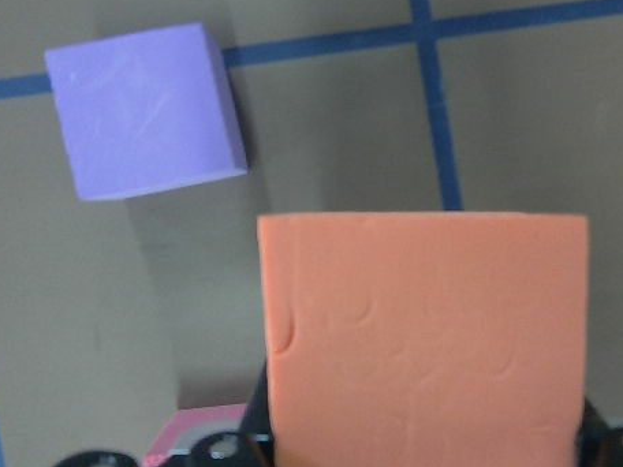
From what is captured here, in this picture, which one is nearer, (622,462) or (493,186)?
(622,462)

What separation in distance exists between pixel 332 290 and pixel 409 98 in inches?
8.52

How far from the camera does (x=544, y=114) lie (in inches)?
12.20

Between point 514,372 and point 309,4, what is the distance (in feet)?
0.799

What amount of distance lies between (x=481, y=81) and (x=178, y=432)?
0.225m

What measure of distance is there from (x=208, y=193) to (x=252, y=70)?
6.3 centimetres

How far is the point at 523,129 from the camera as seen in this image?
1.019ft

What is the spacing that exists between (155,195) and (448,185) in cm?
14.3

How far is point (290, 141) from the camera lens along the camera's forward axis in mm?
313

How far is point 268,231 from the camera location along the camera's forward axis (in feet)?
0.376

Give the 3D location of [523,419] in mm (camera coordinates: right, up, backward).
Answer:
(38, -34, -113)

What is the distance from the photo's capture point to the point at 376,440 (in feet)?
0.372

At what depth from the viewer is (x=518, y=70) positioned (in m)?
0.309

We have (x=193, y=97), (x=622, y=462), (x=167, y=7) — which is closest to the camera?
(x=622, y=462)

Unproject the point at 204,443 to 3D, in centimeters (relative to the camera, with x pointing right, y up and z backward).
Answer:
(-1.8, -3.6, -11.2)

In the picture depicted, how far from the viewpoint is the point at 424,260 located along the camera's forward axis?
0.111 meters

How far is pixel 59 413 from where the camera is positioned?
1.052 ft

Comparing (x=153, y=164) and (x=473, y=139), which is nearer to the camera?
(x=153, y=164)

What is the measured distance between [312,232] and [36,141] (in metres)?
0.243

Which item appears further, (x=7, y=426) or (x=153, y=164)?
(x=7, y=426)

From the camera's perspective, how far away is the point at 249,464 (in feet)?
0.341

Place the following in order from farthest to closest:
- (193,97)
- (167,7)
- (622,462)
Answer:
(167,7) > (193,97) > (622,462)

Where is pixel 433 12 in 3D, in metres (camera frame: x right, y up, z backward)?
(0.060, 0.108, -0.309)
